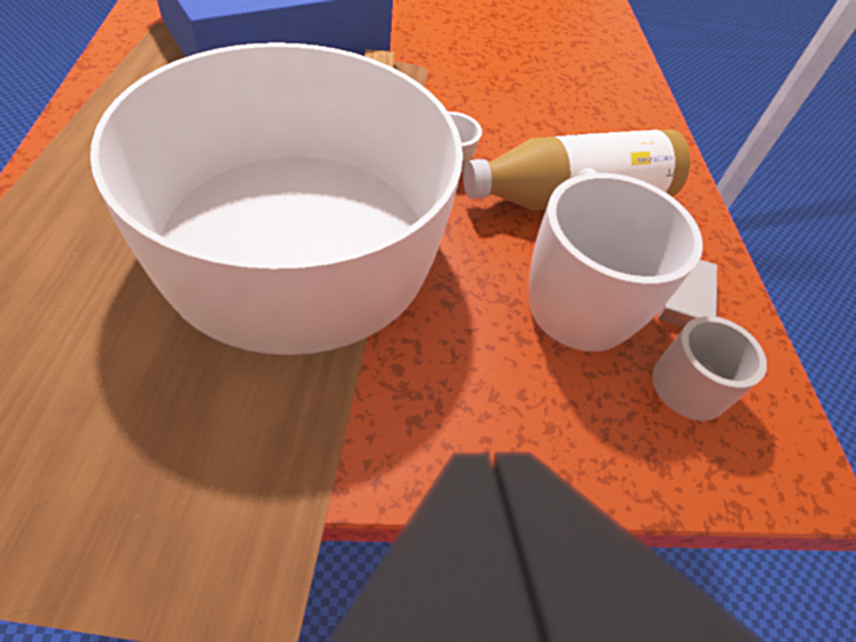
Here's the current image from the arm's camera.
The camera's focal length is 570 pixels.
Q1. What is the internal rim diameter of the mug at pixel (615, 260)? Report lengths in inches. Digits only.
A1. 3.5

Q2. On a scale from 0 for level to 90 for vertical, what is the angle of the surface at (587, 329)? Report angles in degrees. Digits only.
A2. 82

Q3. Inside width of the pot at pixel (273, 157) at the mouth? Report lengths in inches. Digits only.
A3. 8.4

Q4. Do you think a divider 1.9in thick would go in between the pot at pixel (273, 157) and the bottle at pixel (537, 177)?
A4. no

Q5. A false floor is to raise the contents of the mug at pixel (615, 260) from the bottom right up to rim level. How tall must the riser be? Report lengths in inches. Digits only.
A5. 3.2

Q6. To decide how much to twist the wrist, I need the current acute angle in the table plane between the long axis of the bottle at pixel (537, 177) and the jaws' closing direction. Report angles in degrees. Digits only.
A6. 14

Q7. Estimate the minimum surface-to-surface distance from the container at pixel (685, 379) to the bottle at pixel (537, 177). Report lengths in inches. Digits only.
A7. 5.5

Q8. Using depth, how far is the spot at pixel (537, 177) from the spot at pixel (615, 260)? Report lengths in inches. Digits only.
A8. 3.5

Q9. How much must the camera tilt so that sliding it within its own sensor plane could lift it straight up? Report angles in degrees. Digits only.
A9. 53

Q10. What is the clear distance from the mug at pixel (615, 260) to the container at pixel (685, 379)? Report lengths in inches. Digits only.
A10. 0.7

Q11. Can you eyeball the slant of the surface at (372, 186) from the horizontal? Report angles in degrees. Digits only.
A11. 0

